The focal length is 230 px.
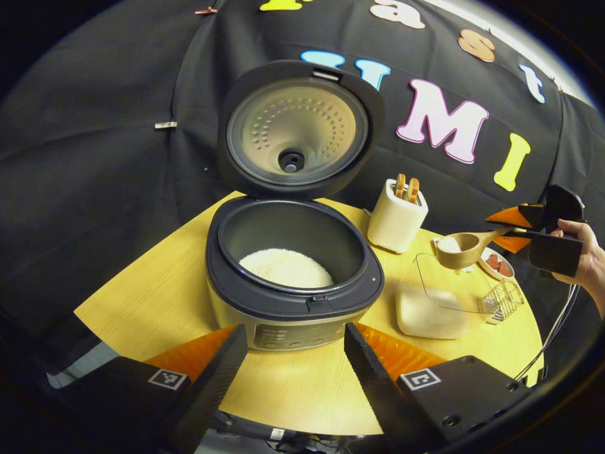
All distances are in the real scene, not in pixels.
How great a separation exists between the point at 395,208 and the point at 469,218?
0.551m

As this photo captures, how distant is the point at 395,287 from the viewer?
46.1cm

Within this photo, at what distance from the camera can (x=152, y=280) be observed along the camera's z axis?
32.5 cm

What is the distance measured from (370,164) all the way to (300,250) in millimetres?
538

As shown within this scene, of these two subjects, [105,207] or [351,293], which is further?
[105,207]

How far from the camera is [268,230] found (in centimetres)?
38.2

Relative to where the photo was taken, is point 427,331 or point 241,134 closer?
point 241,134

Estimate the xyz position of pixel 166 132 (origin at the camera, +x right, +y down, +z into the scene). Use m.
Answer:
(-0.550, -0.437, 0.696)

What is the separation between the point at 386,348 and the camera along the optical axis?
0.100m

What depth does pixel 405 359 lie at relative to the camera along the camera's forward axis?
8.6 centimetres

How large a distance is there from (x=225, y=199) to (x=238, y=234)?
0.364 meters

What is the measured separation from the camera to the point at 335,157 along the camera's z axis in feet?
1.108

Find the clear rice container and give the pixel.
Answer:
(442, 305)

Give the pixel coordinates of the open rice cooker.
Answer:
[293, 284]

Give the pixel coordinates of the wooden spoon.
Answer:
[463,248]

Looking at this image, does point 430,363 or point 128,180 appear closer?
point 430,363

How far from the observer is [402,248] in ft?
1.883

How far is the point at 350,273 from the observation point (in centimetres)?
31.6

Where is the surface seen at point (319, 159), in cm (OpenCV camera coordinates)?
(2.8, -12.3, 34.0)

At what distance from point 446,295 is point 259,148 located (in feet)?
1.815

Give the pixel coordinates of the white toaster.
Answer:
(397,215)
